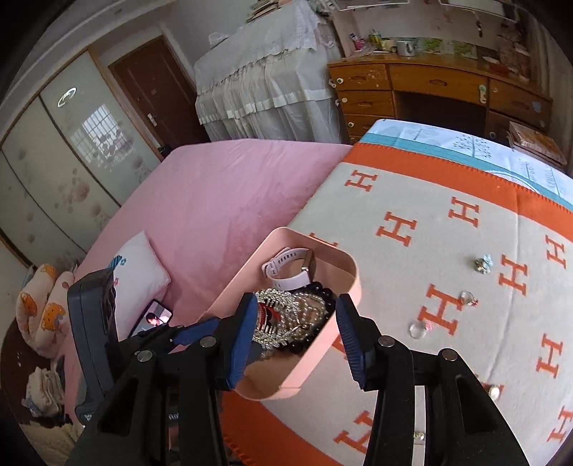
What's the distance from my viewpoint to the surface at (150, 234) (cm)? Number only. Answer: 80.7
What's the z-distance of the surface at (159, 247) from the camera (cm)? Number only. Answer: 70.9
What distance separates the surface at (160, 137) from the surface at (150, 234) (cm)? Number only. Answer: 244.7
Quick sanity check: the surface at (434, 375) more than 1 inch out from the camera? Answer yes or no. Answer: Yes.
